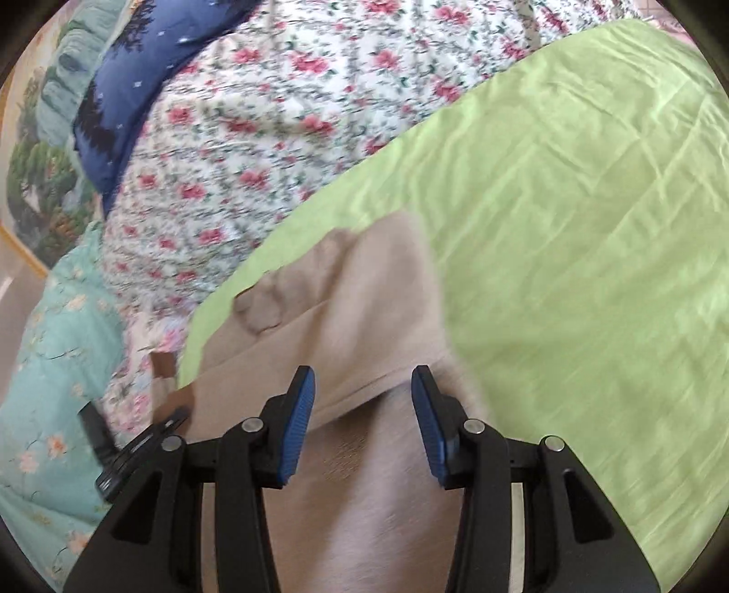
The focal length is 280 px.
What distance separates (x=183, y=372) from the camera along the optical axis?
21.34 inches

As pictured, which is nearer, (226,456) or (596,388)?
(226,456)

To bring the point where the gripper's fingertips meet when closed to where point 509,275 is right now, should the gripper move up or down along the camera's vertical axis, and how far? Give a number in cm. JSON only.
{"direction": "up", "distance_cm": 5.7}

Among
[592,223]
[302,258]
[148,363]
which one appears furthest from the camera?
[148,363]

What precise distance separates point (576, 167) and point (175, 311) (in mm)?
840

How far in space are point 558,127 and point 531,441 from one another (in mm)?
264

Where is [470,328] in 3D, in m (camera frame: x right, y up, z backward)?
(0.076, -0.016, -0.187)

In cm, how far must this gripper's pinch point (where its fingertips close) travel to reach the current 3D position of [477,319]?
10.1

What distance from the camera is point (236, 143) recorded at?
362 mm

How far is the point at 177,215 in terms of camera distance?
0.429m

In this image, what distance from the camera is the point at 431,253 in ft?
0.817

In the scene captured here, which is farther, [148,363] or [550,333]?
[148,363]

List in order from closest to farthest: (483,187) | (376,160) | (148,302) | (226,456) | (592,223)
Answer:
(226,456), (592,223), (483,187), (376,160), (148,302)

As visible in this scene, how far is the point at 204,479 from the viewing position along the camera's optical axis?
6.3cm

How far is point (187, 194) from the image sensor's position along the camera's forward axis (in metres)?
0.398

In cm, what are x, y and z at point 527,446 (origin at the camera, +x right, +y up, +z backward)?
(5.2, -4.5, -7.0)

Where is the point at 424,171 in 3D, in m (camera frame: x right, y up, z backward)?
(0.071, 0.149, -0.287)

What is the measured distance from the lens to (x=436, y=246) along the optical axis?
0.248 m

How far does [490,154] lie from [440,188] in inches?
2.50

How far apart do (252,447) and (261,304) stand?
0.320 m

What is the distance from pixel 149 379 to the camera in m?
0.540

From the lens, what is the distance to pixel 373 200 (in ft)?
1.100

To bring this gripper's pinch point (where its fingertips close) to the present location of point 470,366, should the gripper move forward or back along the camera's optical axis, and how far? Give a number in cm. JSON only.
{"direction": "forward", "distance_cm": 4.4}

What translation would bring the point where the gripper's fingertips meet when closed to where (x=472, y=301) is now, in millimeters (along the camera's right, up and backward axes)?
(80, 39, -66)

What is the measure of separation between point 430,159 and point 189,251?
469 millimetres

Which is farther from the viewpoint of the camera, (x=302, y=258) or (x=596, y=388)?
(x=302, y=258)

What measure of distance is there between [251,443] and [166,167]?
508 mm
